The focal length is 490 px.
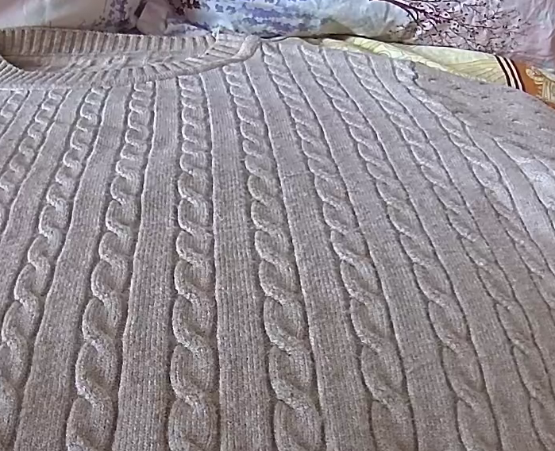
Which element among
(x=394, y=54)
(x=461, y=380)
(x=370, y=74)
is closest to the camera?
(x=461, y=380)

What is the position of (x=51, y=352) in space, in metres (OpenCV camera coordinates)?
(-0.066, 0.035, 0.128)

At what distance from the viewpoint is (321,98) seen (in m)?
0.285

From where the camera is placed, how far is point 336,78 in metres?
0.315

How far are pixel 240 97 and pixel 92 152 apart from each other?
9.6 centimetres

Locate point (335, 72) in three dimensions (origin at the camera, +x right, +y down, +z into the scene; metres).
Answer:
(0.041, -0.105, 0.323)

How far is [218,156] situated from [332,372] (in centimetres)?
12.2

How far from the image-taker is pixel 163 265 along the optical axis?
0.161 meters

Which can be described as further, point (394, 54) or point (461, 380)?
point (394, 54)

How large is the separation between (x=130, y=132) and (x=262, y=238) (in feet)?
0.351

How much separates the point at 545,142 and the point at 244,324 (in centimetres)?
24.1

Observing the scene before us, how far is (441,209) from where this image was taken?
0.667ft

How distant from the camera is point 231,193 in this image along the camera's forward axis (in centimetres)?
19.8

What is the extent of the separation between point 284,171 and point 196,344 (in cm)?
10.2

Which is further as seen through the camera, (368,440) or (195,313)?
(195,313)

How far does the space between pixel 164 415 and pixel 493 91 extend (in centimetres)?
31.7

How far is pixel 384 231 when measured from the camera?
18.7 centimetres

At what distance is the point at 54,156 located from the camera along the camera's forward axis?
0.221m

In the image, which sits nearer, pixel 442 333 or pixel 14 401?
pixel 14 401

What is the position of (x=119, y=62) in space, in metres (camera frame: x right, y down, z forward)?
(-0.112, -0.126, 0.338)

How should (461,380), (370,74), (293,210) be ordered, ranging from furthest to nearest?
(370,74) → (293,210) → (461,380)

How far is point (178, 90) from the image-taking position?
0.940 ft

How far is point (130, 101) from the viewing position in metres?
0.274
